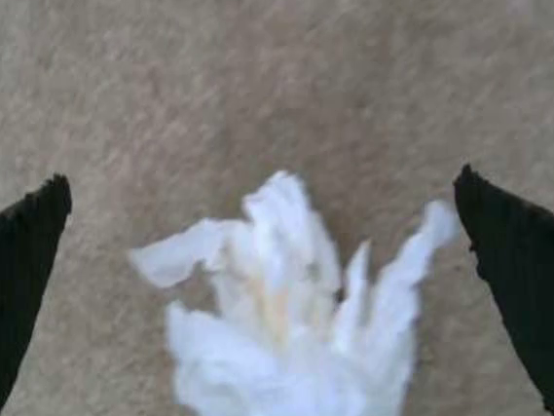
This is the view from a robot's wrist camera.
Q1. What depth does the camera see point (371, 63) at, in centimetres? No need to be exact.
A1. 15 centimetres.

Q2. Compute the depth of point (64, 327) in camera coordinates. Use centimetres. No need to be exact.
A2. 17 centimetres.

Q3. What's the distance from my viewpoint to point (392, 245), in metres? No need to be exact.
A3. 0.15 metres.

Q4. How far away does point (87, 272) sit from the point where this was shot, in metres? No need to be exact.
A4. 0.16 metres.

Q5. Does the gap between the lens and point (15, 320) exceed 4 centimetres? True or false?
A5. True.

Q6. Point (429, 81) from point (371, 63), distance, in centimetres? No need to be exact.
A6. 2 centimetres.

